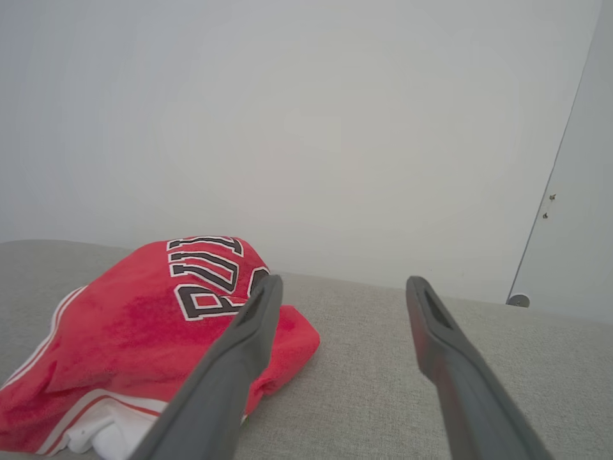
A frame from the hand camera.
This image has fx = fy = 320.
The distance between the lens and the spot at pixel (529,303) is 605 millimetres.
Straight-line distance, the spot at pixel (218,243) to the spot at pixel (548,132): 539 millimetres.
The range from the camera to the spot at pixel (218,243) is 272 millimetres.
Of the spot at pixel (342,164) and the spot at pixel (57,127), the one nearer the lens is the spot at pixel (342,164).
Along the camera's viewing axis, the spot at pixel (461,71) is 473 millimetres out.
In this image, the depth of the spot at pixel (548,132) is roughly 474 millimetres.
The camera sees the spot at pixel (32,272) at a depth of 459 millimetres.
